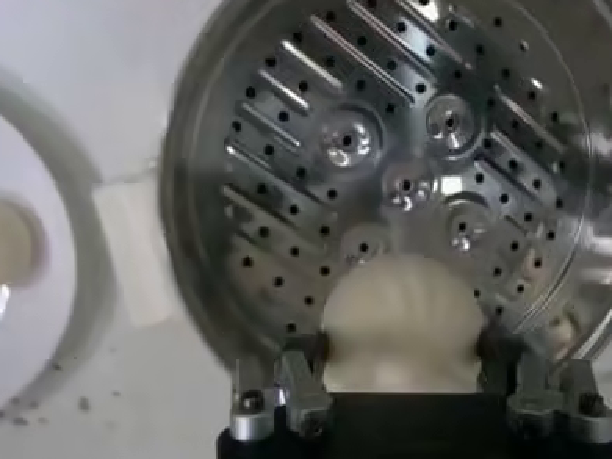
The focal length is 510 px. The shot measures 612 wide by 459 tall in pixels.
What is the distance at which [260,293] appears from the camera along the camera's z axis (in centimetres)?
33.2

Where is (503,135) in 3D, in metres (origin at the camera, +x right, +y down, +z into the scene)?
(0.126, -0.060, 0.313)

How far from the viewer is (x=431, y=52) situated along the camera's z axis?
311 mm

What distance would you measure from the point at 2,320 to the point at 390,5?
411 millimetres

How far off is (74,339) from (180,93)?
1.006 feet

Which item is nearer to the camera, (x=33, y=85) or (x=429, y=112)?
(x=429, y=112)

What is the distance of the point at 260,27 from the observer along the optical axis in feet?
0.975

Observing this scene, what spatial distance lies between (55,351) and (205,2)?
335mm

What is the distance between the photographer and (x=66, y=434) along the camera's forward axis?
510mm

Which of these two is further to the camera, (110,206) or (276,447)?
(110,206)

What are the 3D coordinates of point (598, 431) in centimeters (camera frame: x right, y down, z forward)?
(8.3, 5.7, 13.5)

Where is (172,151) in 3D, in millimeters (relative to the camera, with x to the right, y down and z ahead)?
(-70, -42, 288)

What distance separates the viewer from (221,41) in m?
0.288

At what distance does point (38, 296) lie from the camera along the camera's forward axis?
0.469 meters

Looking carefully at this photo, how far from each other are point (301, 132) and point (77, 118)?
23.6 centimetres

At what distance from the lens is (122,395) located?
1.662ft

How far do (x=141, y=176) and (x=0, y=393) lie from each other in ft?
1.005

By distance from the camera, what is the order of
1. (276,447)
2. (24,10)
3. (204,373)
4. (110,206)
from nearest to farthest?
(276,447) < (110,206) < (24,10) < (204,373)

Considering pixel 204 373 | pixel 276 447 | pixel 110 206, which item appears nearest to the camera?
pixel 276 447

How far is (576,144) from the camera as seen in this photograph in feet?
1.011

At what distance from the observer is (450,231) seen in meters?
0.326

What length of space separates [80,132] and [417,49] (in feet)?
0.981
